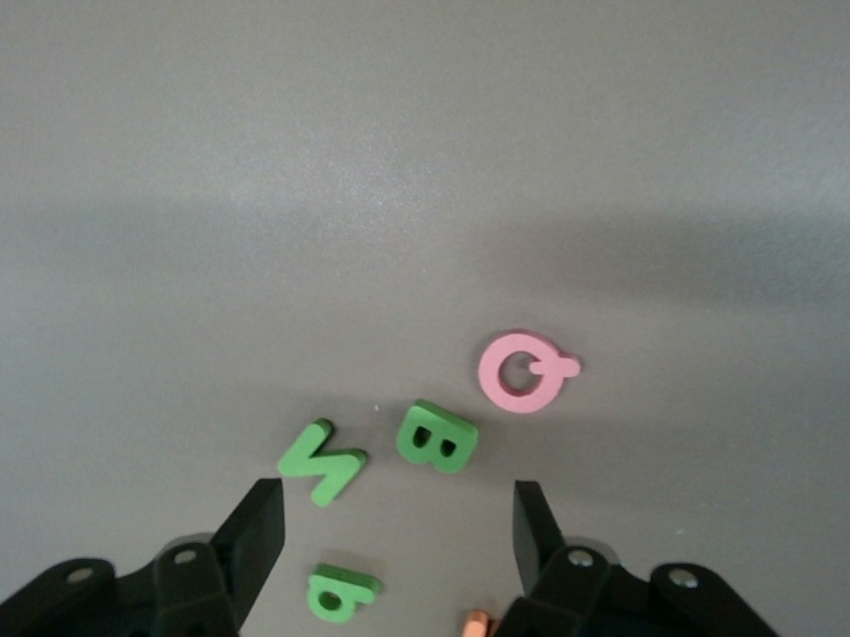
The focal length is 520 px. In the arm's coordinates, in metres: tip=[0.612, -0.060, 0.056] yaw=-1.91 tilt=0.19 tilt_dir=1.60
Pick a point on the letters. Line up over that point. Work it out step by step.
Letters: pixel (436, 438)
Going straight down, the gripper lands at: (428, 450)
Offset right in the image ≈ 0.003 m
Offset up in the image ≈ 0.005 m
Image right, in the arm's axes = (cos(yaw), sin(yaw)) = (cos(-1.91), sin(-1.91)) = (-0.333, -0.943)
Image up, in the arm's axes = (-sin(yaw), cos(yaw)) = (0.943, -0.333)
Move = offset right × image right + offset up × image up = 0.003 × (-0.333, -0.943) + 0.005 × (0.943, -0.333) = (0.004, -0.004) m
New position = tip + move = (0.612, -0.060) + (0.004, -0.004) = (0.616, -0.064) m
Length of the move = √(0.004² + (-0.004)²) = 0.006 m
Lined up to begin with (within 0.02 m)? 0.006 < 0.02, so yes
